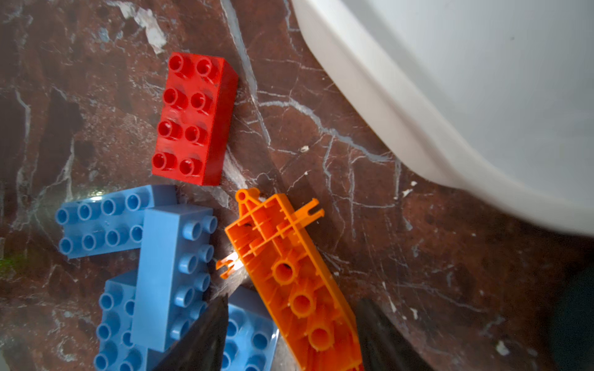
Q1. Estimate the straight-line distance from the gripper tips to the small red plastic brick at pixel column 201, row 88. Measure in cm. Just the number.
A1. 11.2

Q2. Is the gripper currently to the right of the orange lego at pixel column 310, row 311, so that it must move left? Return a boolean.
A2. False

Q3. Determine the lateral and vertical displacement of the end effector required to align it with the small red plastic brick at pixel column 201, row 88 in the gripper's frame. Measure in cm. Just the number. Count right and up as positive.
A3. [-4.6, 8.1]

